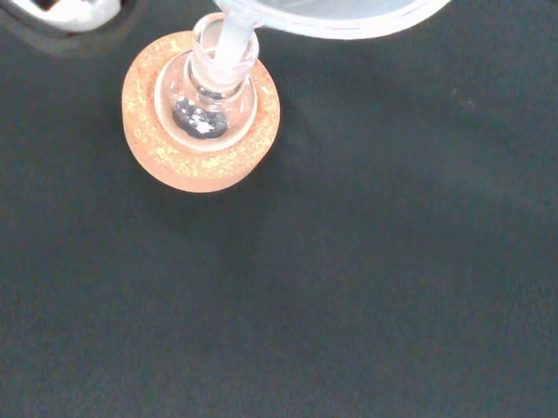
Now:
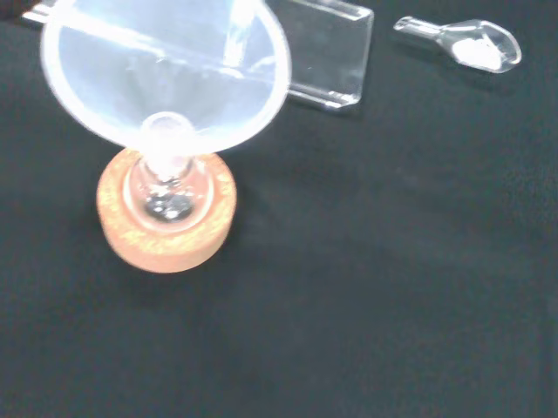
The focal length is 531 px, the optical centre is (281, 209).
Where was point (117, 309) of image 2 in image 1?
[141, 230]
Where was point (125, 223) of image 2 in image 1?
[155, 136]
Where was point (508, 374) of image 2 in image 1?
[540, 322]
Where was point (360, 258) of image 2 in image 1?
[404, 190]
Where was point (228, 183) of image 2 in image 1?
[272, 97]
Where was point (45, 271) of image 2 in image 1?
[60, 180]
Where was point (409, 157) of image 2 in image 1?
[469, 76]
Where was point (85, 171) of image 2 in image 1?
[103, 63]
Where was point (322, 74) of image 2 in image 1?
out of view
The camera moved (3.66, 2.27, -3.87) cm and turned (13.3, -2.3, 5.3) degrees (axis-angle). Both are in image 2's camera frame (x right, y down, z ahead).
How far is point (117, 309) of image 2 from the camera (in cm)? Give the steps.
In image 1: (141, 230)
Lens distortion: small
Without the rotation = (141, 230) rotated by (-13.3, 2.3, -5.3) degrees = (167, 368)
Parallax in y = 368 - 309 = 59 px
Pixels from centre = 368 - 209 = 159 px
Depth = (focal length · move down - pixels from centre · move ahead) / parallax = (531 · 2.27 - 159 · (-3.87)) / 59 = (1205.37 - (-615.33)) / 59 = 1820.7 / 59 = 30.9 cm
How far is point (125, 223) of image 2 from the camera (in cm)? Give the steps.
In image 1: (155, 136)
Lens distortion: small
Without the rotation = (155, 136) rotated by (-13.3, 2.3, -5.3) degrees = (177, 271)
Parallax in x = 177 - 125 = 52 px
Pixels from centre = 177 - 281 = -104 px
Depth = (focal length · move right - pixels from centre · move ahead) / parallax = (531 · 3.66 - (-104) · (-3.87)) / 52 = (1943.46 - 402.48) / 52 = 1540.98 / 52 = 29.6 cm
